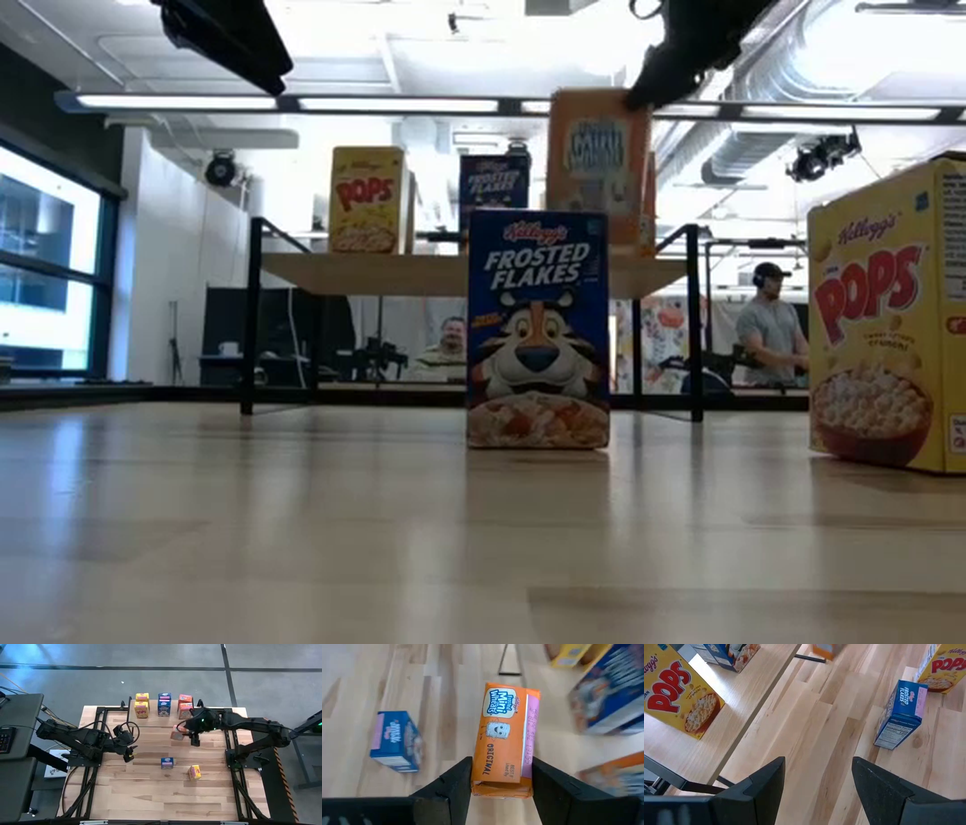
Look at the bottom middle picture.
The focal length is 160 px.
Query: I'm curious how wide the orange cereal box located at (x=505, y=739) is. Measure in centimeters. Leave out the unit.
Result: 3.4
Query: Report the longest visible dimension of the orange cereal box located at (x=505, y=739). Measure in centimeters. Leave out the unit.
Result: 7.2
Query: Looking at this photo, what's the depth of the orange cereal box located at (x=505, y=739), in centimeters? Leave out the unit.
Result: 9.6
